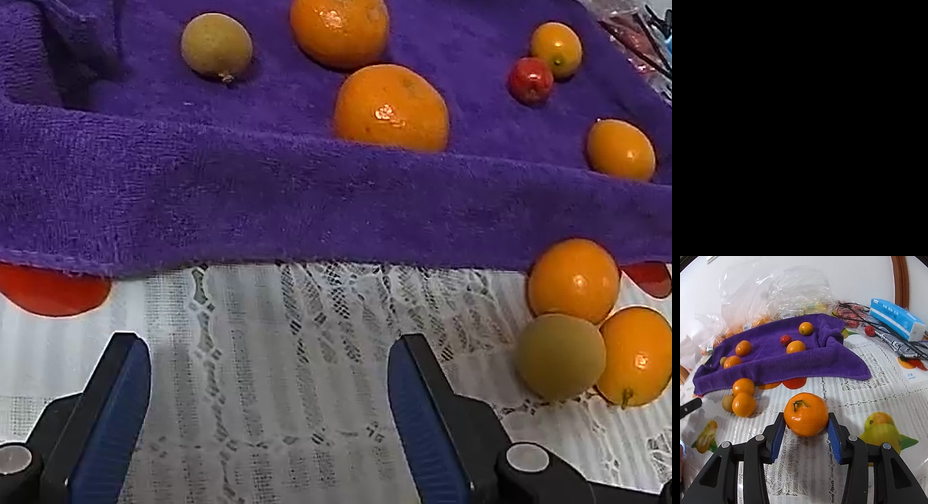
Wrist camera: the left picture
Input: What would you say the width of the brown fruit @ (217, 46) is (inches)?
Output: Probably around 1.0 in.
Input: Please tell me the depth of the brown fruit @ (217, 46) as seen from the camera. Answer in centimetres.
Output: Around 19.9 cm.
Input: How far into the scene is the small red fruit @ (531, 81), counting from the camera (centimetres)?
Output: Roughly 26.6 cm.
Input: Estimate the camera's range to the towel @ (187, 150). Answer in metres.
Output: Maybe 0.136 m.
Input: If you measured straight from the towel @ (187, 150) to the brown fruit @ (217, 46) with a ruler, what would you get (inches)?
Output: Around 3.0 in, point to point.
